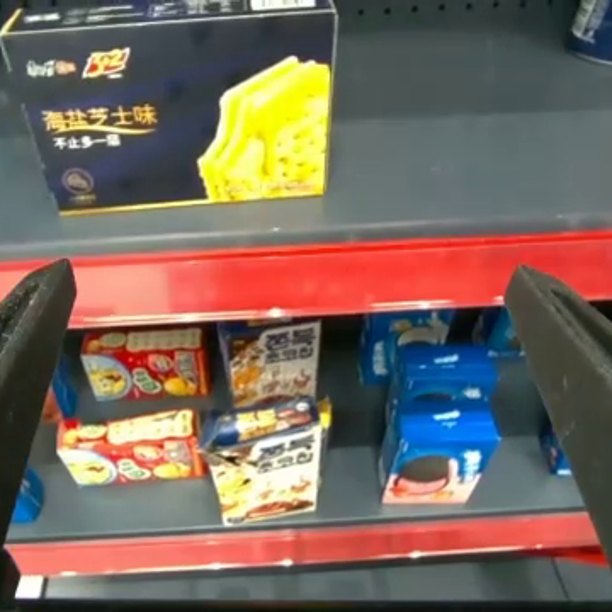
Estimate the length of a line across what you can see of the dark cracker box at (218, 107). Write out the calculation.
Real size ≈ 15.5 cm
Endpoints: (22, 107), (330, 107)
Size in pixels = 330 − 22 = 308 px
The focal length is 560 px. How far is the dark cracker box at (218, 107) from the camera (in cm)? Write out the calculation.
Distance from the camera = focal length × real size / size in pixels = 560 × 15.5 / 308 = 28.2 cm
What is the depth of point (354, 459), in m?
0.62
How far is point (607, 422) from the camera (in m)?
0.09
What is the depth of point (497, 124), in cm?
34.3
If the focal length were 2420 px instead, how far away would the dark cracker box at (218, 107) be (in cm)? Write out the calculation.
Distance from the camera = focal length × real size / size in pixels = 2420 × 15.5 / 308 = 121.8 cm
